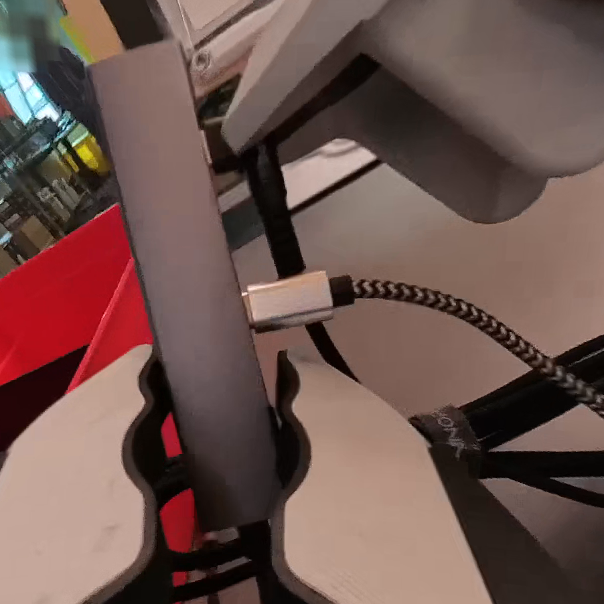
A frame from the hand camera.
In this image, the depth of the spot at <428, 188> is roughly 5.5 inches.
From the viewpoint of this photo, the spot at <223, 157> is 4.8 inches away.
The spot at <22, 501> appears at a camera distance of 2.9 inches.
